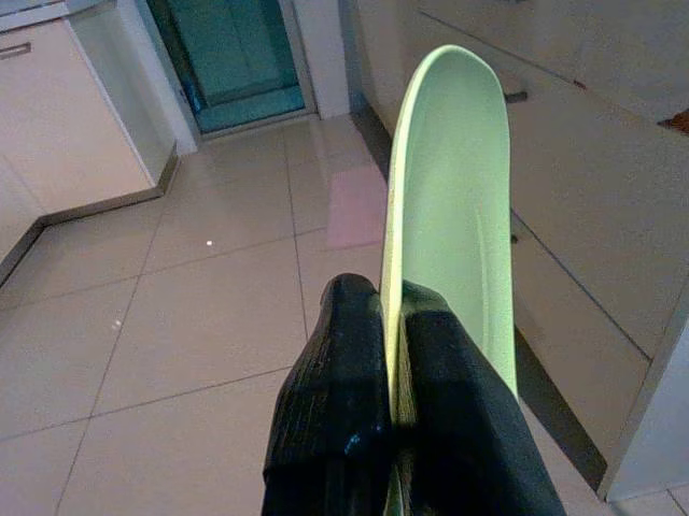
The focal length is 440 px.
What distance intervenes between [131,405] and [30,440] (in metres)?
0.219

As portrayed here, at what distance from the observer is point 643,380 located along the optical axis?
511 millimetres

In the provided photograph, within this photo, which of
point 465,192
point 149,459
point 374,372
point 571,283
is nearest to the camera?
point 374,372

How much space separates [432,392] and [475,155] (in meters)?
0.138

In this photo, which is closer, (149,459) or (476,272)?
(476,272)

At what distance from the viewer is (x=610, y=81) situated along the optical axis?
42.1cm

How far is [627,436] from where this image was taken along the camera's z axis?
586mm

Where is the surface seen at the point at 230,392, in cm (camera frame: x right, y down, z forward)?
(-25.5, 29.5, 95.0)

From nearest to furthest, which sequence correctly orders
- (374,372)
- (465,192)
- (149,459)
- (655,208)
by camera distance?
(374,372) < (465,192) < (655,208) < (149,459)

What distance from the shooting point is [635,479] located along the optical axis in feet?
2.176

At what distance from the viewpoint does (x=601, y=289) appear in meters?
0.542

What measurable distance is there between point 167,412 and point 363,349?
39.77 inches

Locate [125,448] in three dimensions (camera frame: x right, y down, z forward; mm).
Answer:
(-457, 393, 894)

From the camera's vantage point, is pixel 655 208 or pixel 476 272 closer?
pixel 476 272

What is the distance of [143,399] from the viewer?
974mm

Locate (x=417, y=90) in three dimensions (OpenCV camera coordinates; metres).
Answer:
(0.017, -0.041, 0.107)

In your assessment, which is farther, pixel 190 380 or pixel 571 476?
pixel 190 380

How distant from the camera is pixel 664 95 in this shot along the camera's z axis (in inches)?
14.40

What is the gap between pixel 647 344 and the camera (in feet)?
1.591

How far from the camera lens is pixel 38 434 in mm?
952

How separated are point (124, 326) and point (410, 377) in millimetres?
1267

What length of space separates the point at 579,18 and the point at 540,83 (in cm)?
10.4

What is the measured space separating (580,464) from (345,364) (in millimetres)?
821
